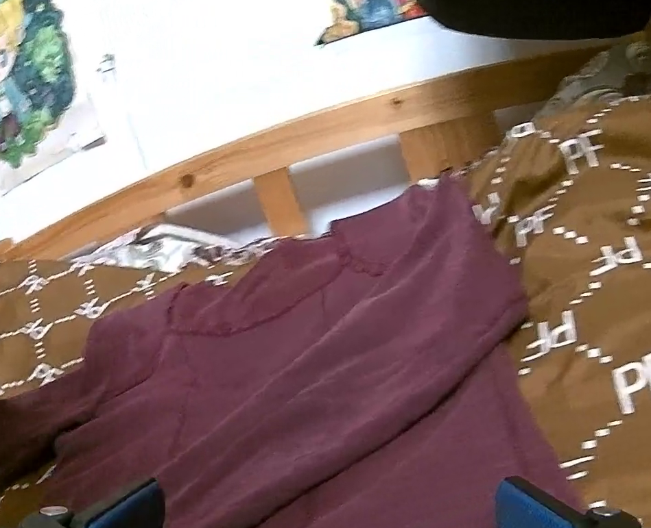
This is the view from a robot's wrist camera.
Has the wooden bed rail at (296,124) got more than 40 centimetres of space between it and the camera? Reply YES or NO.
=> YES.
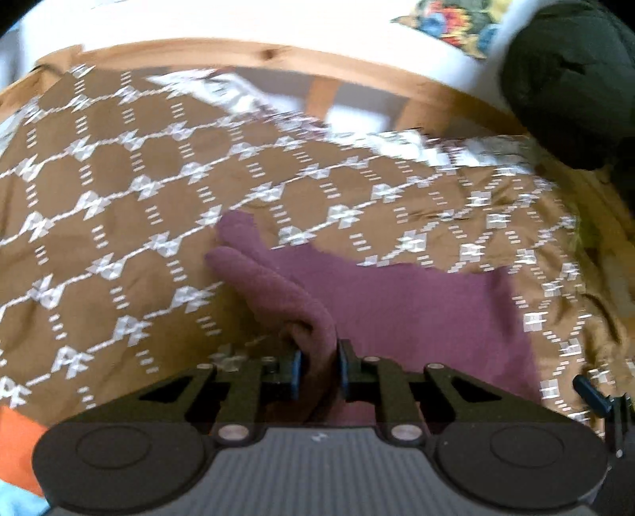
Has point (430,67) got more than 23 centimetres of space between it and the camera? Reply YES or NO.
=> YES.
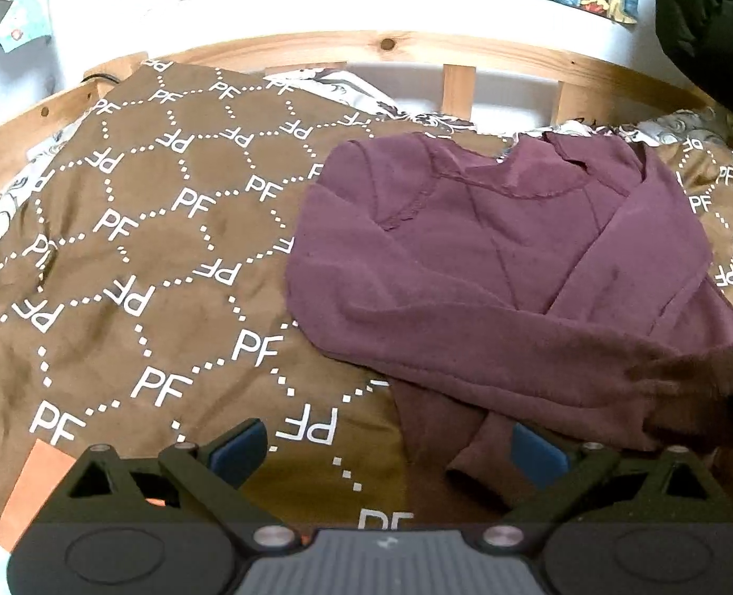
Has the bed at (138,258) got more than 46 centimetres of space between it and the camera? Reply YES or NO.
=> NO.
